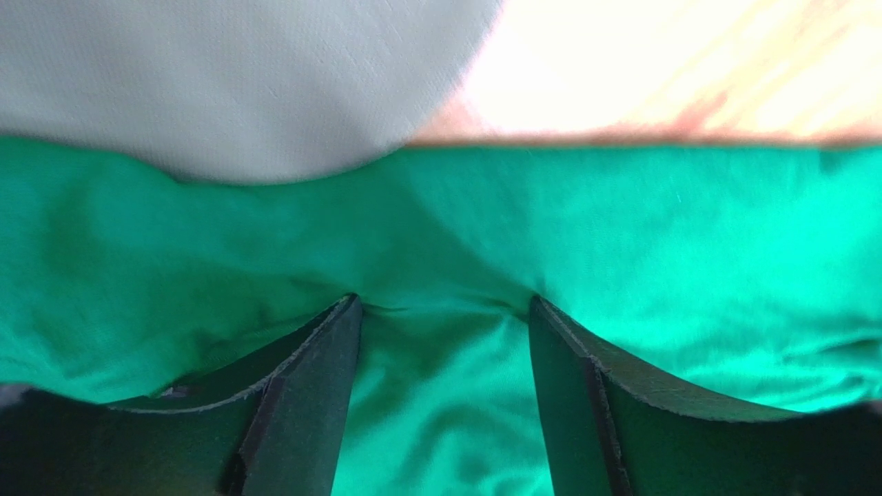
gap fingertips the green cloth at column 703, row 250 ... 0.110 meters
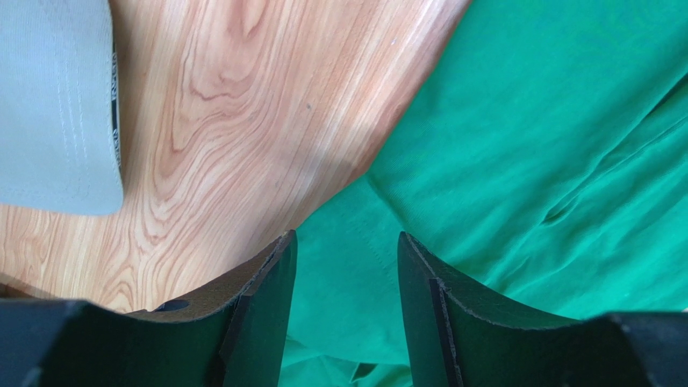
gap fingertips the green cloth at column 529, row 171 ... 0.115 meters
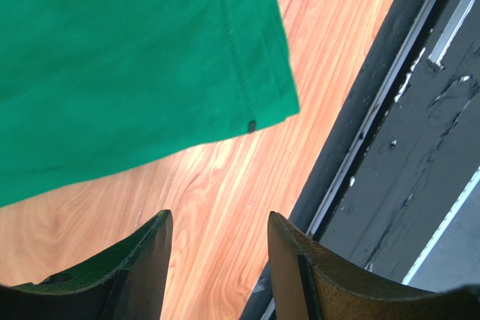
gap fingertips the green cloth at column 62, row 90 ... 0.120 meters
